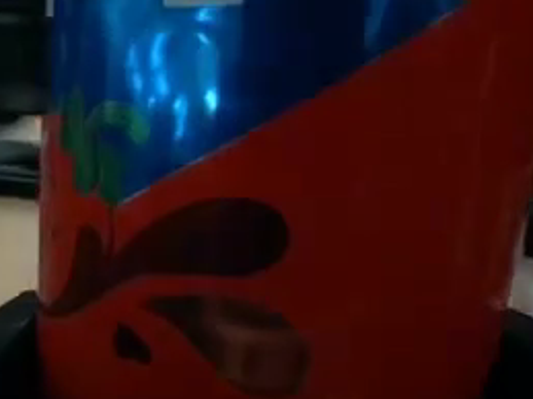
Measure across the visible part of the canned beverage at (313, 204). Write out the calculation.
Real span ≈ 5.5 cm
Opposite edges: (41, 199), (523, 208)
Span in pixels = √((523 − 41)² + (208 − 199)²) = 482 px
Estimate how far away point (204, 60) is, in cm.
6.5
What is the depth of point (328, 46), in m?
0.062
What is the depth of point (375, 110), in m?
0.064
